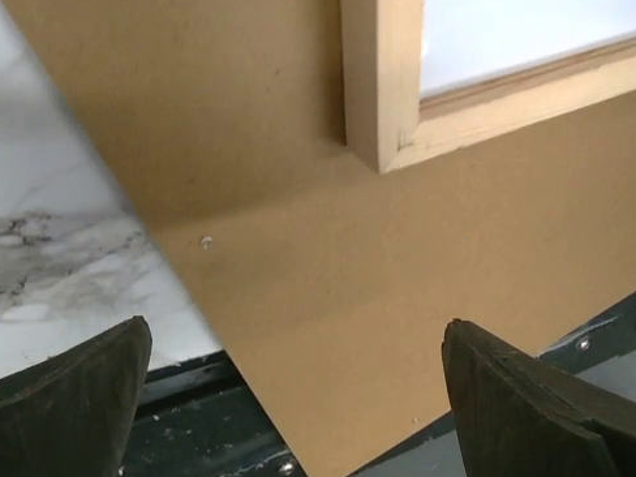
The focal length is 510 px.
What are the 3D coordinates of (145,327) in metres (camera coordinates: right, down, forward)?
(-0.049, 0.025, 0.143)

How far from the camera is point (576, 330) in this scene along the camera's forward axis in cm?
36.3

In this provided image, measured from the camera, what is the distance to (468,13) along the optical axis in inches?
7.09

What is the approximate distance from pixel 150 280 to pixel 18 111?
0.229 feet

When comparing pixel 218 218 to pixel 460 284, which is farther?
pixel 460 284

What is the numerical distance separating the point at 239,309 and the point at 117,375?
0.086 metres

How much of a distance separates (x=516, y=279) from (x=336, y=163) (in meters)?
0.154

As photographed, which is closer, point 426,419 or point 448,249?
point 448,249

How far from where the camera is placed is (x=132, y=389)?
13.1 cm

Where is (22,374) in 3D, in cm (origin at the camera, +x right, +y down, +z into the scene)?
(-5.8, 2.7, 9.8)

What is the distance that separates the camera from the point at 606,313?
1.220 feet

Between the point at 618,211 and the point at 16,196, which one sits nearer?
the point at 16,196

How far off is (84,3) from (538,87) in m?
0.146

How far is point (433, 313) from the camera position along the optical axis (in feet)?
0.880

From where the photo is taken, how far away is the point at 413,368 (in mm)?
287

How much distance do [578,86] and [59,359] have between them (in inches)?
7.50

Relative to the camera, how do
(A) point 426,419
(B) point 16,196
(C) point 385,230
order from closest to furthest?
(B) point 16,196, (C) point 385,230, (A) point 426,419

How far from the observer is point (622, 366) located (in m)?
0.451

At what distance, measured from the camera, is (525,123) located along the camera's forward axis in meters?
0.186

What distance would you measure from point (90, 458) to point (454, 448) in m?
0.338

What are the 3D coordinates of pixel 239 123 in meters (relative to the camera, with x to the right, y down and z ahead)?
(-0.025, -0.036, 0.164)

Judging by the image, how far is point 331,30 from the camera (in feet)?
0.530

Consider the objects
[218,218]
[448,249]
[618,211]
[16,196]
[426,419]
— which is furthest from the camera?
[426,419]
